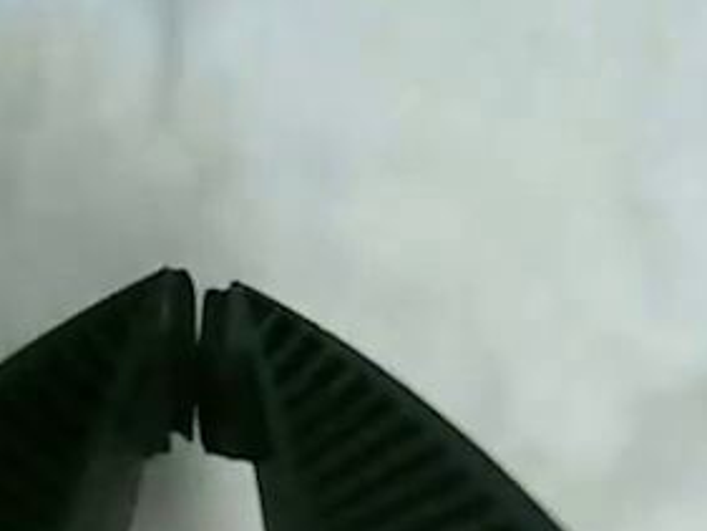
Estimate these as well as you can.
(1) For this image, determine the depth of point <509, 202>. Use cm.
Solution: 14.9 centimetres.
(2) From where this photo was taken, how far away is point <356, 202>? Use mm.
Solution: 147 millimetres.
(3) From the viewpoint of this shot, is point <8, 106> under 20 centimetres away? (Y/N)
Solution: Y.
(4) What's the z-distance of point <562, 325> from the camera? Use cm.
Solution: 14.9 centimetres.
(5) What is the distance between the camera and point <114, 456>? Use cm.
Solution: 10.6 centimetres.
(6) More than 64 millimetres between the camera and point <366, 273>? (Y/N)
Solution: Y.
